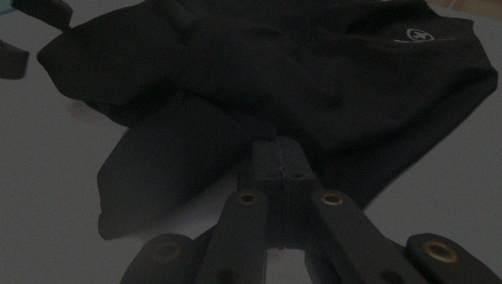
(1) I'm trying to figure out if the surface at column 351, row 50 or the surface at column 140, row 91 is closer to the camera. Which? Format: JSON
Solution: {"answer": "surface at column 140, row 91"}
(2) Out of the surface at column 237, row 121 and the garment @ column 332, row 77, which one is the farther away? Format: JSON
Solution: {"answer": "garment @ column 332, row 77"}
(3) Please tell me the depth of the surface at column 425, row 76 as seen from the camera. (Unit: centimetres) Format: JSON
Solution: {"answer_cm": 19.7}
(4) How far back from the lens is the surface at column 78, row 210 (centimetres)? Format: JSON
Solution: {"answer_cm": 14.4}
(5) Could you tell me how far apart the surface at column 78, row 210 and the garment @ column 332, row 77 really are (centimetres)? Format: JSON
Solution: {"answer_cm": 18.7}
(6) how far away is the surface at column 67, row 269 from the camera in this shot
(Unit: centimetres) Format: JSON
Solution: {"answer_cm": 12.6}
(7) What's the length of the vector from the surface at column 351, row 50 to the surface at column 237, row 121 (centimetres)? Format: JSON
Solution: {"answer_cm": 13.2}
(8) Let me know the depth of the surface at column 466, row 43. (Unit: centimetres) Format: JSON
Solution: {"answer_cm": 23.3}
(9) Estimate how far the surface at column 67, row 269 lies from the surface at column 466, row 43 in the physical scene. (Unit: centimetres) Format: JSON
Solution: {"answer_cm": 34.4}
